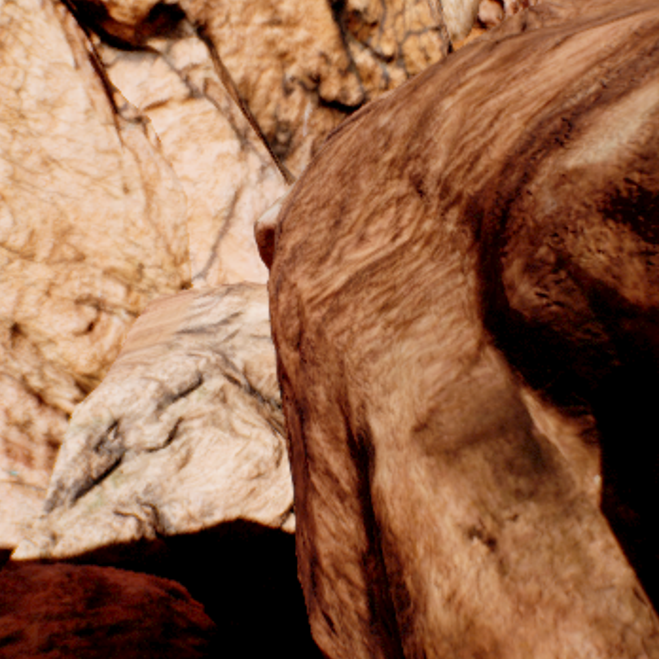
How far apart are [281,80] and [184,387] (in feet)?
52.1

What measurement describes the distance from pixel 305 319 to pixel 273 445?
1171 cm

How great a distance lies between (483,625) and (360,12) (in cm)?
2835

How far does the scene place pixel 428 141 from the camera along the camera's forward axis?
6.10 meters

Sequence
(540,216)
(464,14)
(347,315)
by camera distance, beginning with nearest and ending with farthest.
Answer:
(540,216)
(347,315)
(464,14)

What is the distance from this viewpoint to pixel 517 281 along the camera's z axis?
4112 mm

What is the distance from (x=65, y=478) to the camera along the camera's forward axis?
1546 centimetres

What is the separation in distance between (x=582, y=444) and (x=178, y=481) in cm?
1456

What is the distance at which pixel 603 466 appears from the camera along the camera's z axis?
3937 millimetres

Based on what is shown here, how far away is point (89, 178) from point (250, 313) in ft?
25.3

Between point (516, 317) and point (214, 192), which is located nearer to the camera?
point (516, 317)

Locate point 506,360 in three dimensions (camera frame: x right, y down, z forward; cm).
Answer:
(134, 21, 453)

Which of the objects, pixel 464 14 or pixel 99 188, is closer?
pixel 99 188

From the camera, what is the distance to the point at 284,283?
7.51 meters

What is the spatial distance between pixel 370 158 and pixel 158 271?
16.3m

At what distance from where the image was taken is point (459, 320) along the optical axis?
200 inches

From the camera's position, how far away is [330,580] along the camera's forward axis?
6.85 metres

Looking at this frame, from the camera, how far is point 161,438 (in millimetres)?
16737

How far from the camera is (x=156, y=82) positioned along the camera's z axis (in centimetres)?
2323

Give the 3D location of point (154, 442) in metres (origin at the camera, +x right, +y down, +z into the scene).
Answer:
(-4.58, 2.87, 16.74)

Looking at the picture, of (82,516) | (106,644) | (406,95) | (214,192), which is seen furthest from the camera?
(214,192)

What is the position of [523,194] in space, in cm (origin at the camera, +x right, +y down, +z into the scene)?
(147, -103, 441)

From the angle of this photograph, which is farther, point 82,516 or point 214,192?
point 214,192
